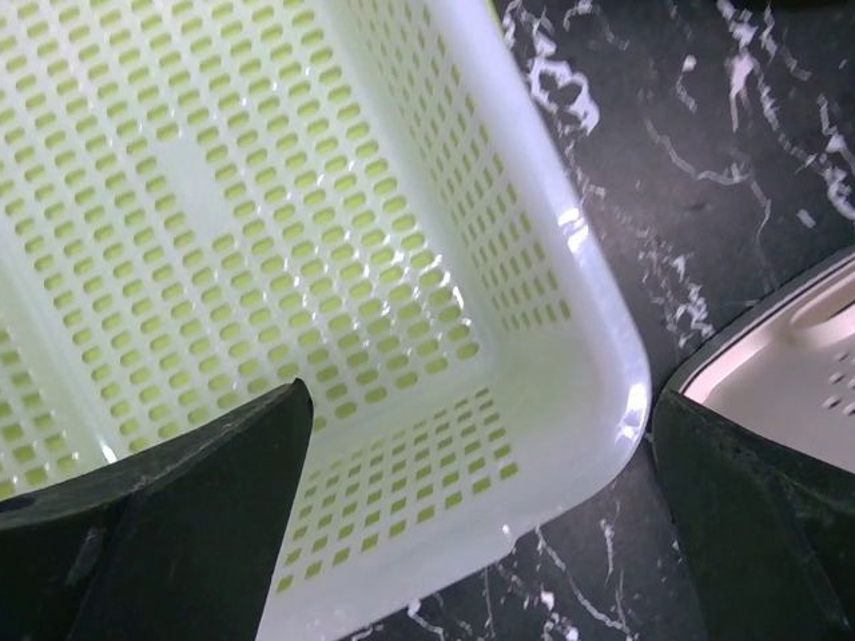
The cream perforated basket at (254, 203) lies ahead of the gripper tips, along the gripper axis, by 13 cm.
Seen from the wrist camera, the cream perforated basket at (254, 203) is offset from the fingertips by 10 cm to the left.
